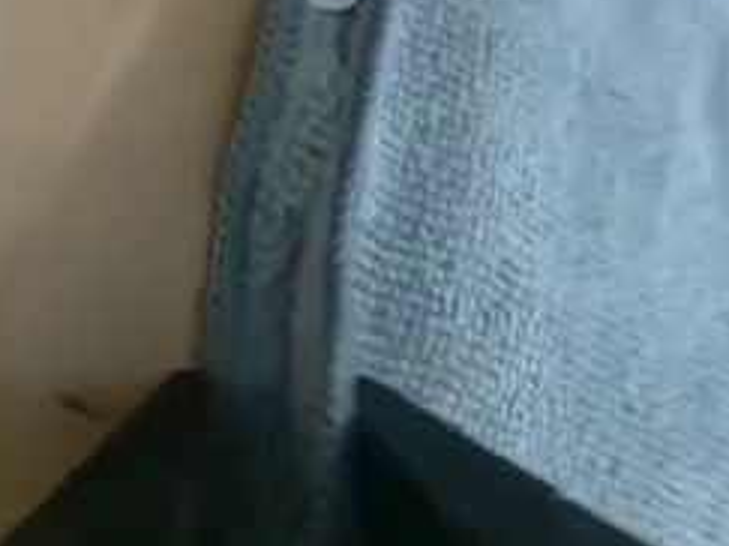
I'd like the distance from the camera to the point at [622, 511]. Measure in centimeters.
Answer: about 13.8 centimeters
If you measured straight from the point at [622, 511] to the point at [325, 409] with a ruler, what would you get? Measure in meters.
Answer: about 0.058 meters
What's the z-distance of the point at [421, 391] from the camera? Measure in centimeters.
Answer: about 11.5 centimeters
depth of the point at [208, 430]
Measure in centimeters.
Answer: about 9.4 centimeters
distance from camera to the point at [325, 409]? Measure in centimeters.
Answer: about 9.9 centimeters
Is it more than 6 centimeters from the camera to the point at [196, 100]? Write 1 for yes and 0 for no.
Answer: 1
